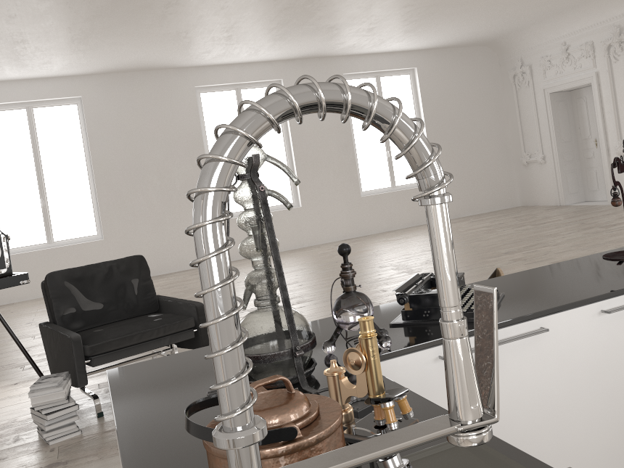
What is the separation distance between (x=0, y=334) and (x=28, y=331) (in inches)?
18.0

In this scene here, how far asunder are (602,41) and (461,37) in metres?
2.77

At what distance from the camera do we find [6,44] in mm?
8839

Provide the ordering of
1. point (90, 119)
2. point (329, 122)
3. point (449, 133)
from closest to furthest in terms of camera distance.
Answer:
point (90, 119)
point (329, 122)
point (449, 133)

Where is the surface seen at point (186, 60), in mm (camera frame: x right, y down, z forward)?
(-2273, -3147, 11536)

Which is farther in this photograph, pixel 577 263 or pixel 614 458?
pixel 577 263

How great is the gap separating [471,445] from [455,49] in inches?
581

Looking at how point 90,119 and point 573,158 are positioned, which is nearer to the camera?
point 90,119

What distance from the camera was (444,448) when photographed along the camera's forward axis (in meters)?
1.17

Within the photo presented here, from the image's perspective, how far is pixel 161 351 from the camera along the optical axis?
5.15 metres

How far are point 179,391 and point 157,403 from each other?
3.4 inches

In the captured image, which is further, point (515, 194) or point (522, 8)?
point (515, 194)

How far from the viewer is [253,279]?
1.65 m

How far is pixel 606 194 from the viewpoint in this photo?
40.5 feet

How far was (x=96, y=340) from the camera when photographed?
4492mm

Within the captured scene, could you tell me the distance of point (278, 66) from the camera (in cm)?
1281

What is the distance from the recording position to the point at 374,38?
38.9 ft

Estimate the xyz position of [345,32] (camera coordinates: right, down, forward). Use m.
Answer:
(0.59, -3.53, 11.00)

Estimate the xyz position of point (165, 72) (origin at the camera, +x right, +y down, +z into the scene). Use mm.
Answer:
(-2771, -3053, 12074)

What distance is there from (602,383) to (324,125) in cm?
1146

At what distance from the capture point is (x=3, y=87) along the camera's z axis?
440 inches

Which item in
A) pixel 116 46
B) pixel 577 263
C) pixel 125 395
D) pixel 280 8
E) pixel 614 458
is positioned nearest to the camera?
pixel 125 395

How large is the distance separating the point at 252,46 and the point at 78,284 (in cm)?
707
